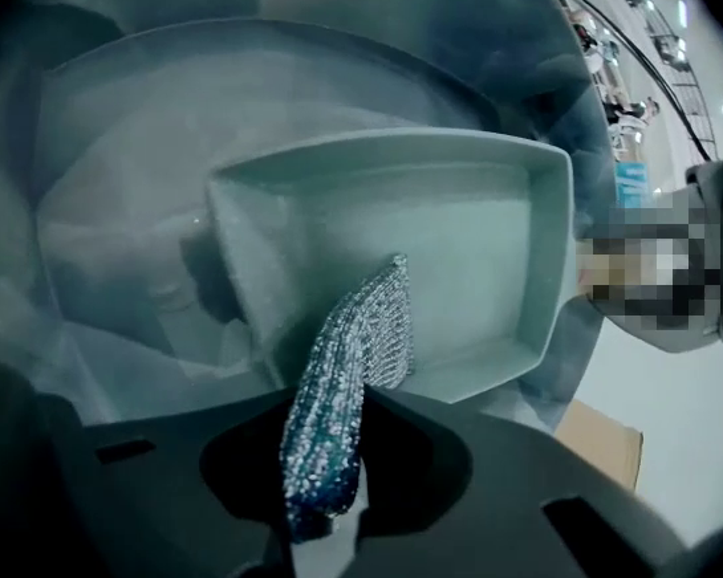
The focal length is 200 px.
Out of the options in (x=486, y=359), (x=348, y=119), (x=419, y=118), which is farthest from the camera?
(x=486, y=359)

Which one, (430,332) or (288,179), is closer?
(288,179)

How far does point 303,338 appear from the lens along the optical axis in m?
0.121

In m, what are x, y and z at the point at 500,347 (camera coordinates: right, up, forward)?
(0.120, -0.050, 0.151)

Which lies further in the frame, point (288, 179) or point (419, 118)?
point (419, 118)

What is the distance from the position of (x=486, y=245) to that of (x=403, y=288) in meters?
0.064

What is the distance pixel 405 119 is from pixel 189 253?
0.533 feet

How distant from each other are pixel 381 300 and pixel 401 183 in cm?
6.9

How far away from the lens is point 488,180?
0.358ft

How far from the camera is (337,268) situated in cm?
11.2

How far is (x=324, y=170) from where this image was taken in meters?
0.087

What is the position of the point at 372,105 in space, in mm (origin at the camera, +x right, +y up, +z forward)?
(9, 120, 104)

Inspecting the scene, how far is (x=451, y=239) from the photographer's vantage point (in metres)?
0.119

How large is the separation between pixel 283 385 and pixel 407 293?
95 mm

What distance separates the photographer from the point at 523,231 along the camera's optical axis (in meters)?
0.123

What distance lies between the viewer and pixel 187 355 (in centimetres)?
9.2

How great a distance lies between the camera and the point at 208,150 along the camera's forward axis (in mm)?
72

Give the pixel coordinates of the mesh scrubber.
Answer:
[356,355]
